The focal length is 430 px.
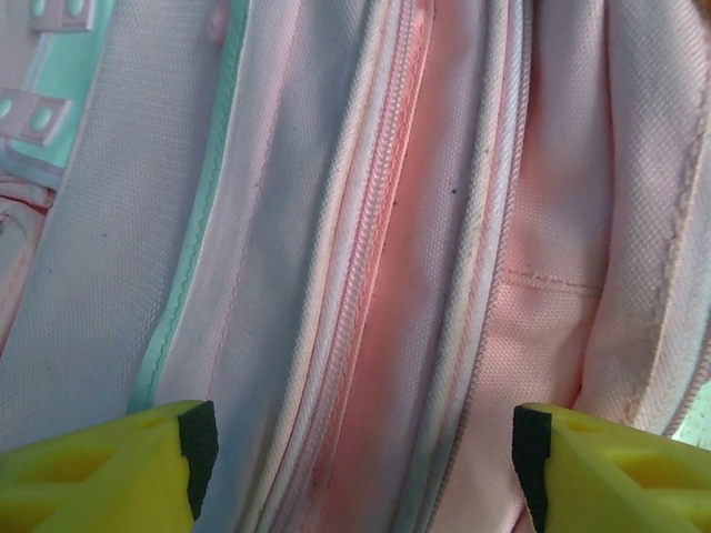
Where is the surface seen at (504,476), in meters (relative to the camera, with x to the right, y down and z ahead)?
(0.037, 0.053, 0.107)

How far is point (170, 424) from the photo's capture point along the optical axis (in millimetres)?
77

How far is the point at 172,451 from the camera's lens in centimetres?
7.6

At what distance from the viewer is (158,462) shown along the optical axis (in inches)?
2.77

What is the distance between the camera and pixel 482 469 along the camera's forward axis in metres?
0.107

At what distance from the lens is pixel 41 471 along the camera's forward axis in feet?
0.213

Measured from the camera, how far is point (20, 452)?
0.068 m

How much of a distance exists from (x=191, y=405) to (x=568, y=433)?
70mm

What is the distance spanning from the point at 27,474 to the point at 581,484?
0.083 m

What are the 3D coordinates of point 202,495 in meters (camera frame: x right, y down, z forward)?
(-0.032, 0.048, 0.089)

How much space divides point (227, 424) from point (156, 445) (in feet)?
0.130

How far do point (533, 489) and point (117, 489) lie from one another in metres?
0.073

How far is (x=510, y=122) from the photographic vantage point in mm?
97

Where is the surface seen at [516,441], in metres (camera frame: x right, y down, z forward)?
(0.034, 0.038, 0.092)

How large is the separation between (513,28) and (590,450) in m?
0.087

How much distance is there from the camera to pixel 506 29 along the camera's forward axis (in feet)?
0.313

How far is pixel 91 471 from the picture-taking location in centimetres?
7.1
